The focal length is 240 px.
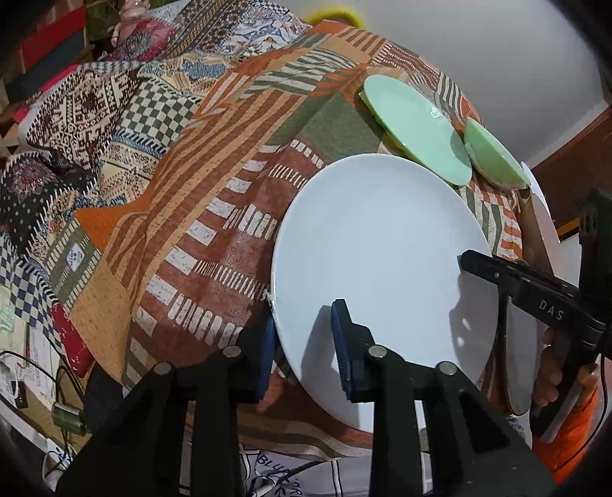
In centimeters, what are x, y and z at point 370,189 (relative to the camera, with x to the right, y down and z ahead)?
(4.4, -4.0, 15.4)

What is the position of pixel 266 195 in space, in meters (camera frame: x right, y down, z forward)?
(-0.026, -0.034, 0.151)

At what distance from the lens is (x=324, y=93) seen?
22.2cm

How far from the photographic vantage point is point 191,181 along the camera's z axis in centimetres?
16.8

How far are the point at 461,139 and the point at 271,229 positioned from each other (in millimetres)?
347

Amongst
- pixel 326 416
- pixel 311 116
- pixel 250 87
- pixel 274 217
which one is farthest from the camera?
pixel 250 87

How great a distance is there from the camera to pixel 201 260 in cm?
14.0

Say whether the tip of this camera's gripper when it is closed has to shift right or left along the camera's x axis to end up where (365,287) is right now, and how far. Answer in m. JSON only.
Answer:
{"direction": "right", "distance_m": 0.036}

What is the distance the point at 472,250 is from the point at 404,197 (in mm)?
78

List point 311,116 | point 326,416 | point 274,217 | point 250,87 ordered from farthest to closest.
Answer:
point 250,87 > point 311,116 > point 274,217 > point 326,416

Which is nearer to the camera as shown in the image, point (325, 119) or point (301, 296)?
point (301, 296)

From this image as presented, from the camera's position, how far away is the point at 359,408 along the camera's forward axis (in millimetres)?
99

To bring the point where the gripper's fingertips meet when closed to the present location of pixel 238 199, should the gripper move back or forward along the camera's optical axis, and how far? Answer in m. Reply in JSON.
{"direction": "forward", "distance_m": 0.035}

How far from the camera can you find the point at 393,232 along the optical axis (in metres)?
0.157

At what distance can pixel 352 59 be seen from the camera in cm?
38.3

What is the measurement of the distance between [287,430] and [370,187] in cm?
16.6

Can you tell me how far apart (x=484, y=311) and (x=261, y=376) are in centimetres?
18.7

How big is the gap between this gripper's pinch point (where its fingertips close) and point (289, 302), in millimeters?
23

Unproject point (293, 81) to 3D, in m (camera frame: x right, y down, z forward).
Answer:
(-0.017, -0.209, 0.243)

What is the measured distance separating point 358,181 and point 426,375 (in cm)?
12.2

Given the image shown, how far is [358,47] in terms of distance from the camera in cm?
43.3

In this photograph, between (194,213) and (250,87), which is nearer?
(194,213)

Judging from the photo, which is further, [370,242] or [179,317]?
[370,242]

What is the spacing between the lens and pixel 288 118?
0.210 meters

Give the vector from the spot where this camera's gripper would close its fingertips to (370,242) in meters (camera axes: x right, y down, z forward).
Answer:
(0.041, -0.038, 0.017)

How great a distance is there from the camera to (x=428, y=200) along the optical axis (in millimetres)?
173

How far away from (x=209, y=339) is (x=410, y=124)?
1.017ft
